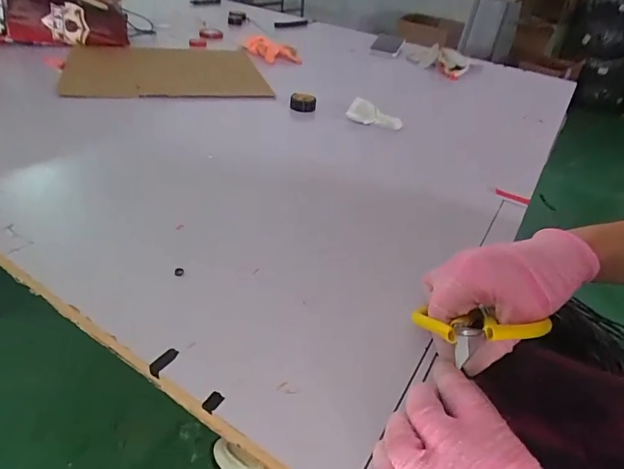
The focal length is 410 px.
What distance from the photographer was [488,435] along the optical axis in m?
0.231

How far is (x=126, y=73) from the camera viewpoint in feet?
3.217

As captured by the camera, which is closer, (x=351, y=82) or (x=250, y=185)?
(x=250, y=185)

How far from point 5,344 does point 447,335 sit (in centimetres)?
119.3

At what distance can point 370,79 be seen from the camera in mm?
1115

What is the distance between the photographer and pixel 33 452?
0.923m

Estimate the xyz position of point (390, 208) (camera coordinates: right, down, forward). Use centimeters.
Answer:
(11.0, -3.6, 57.5)

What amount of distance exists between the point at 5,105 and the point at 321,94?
77.3cm

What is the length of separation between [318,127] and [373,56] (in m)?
0.514

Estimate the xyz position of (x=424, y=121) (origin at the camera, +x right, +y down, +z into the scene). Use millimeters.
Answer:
(314, -316, 1159)

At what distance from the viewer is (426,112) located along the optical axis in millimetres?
1141

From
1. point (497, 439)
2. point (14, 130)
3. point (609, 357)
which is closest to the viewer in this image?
point (497, 439)

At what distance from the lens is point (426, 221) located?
0.589 meters

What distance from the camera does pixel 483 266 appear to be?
29.7 centimetres

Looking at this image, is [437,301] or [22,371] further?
[22,371]

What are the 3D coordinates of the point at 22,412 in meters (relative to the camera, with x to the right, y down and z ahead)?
(-0.681, 0.418, 0.973)

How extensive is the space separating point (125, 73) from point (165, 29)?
0.211 meters

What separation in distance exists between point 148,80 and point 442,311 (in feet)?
3.201

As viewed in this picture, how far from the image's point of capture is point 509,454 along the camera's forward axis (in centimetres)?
22.3

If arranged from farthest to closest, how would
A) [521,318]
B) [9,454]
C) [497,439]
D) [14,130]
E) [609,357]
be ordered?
[609,357] → [9,454] → [14,130] → [521,318] → [497,439]

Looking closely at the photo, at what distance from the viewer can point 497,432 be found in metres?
0.232

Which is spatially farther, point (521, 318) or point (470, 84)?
point (470, 84)
